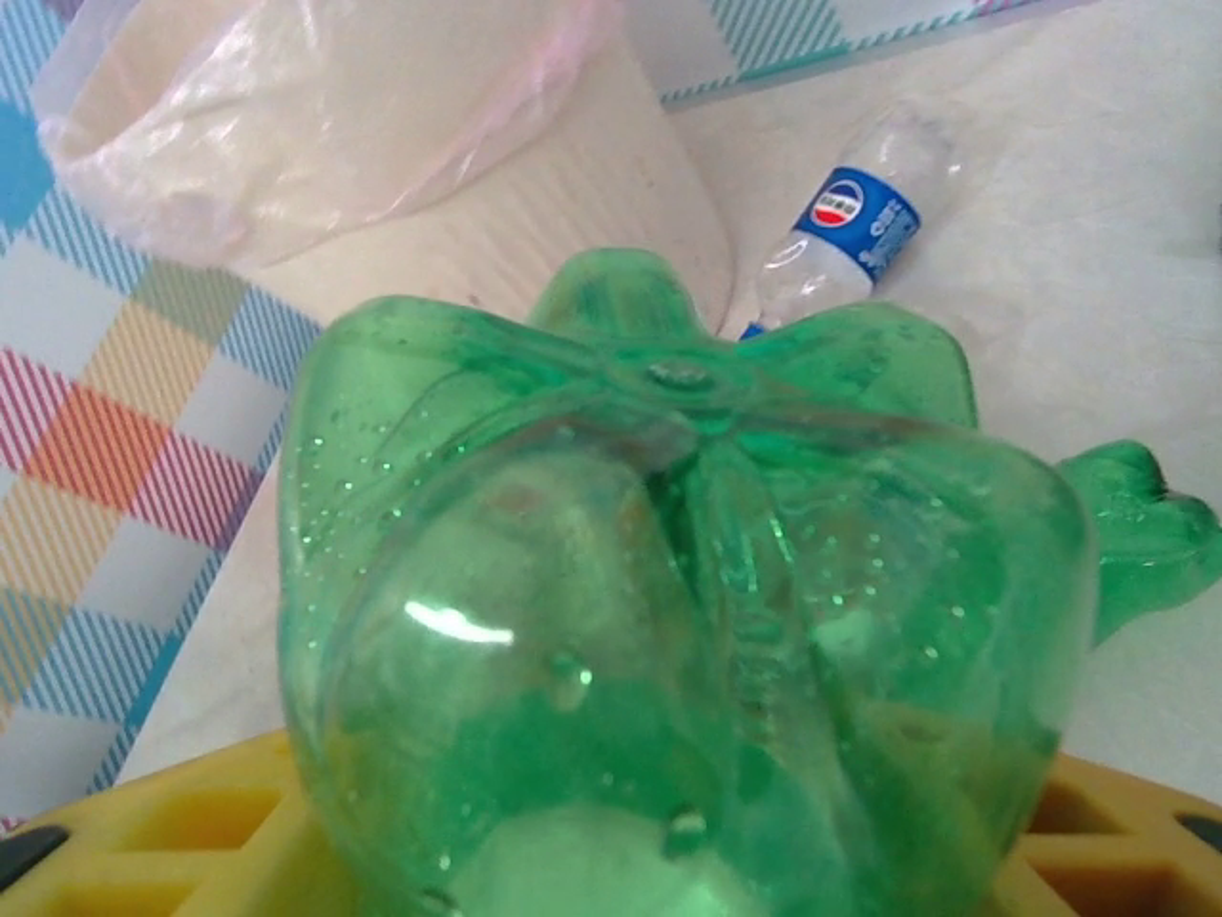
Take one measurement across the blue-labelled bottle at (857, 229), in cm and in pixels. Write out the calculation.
Real span: about 5.4 cm
Opposite edges: (813, 197), (895, 256)
Span in the image = sqrt((895 - 813)^2 + (256 - 197)^2) = 101 px
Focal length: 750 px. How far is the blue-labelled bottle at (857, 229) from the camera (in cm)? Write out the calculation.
Distance from the camera = focal length * real span / span in the image = 750 * 5.4 / 101 = 40.1 cm
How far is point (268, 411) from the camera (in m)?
0.774
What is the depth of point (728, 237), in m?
0.495
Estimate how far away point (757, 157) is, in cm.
53.3
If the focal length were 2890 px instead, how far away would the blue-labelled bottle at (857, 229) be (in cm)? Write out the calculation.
Distance from the camera = focal length * real span / span in the image = 2890 * 5.4 / 101 = 154.5 cm
